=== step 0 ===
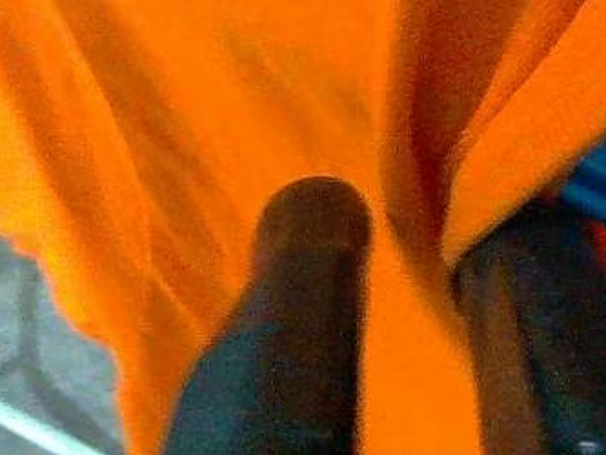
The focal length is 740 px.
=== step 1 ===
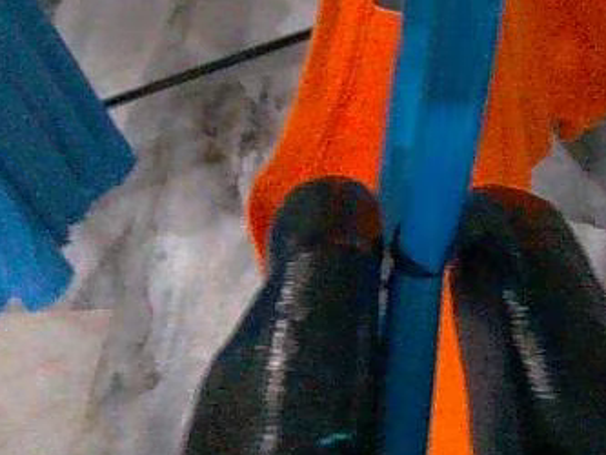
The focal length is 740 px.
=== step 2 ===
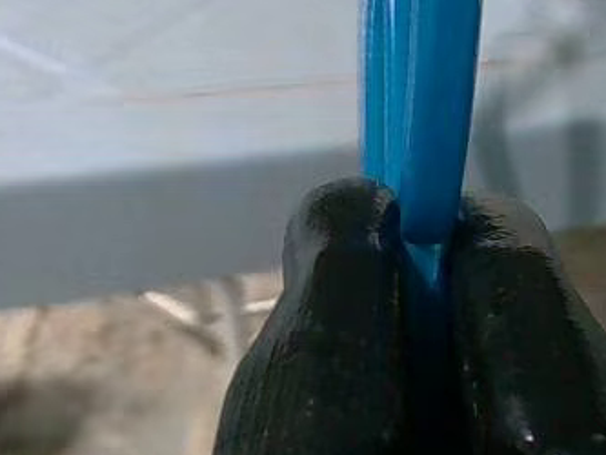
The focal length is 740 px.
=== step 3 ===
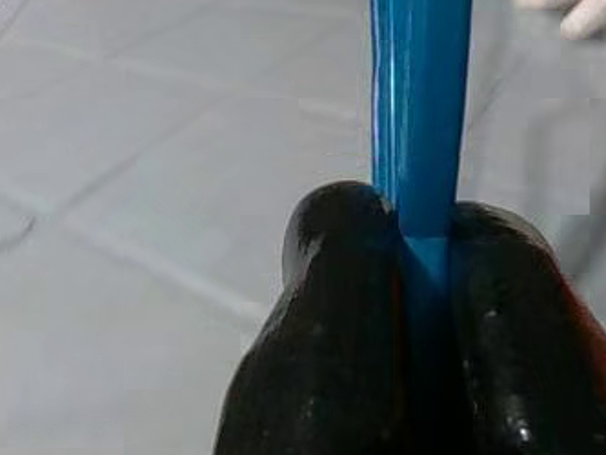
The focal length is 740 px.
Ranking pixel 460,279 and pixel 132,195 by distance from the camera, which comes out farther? pixel 132,195
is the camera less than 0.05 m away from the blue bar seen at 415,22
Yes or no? no
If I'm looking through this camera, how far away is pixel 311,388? approx. 0.062 m
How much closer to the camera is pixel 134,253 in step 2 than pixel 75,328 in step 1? 0.821 m
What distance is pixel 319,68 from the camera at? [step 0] approx. 0.100 m
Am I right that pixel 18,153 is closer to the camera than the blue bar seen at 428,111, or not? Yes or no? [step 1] no
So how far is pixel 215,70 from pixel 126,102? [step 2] approx. 0.028 m
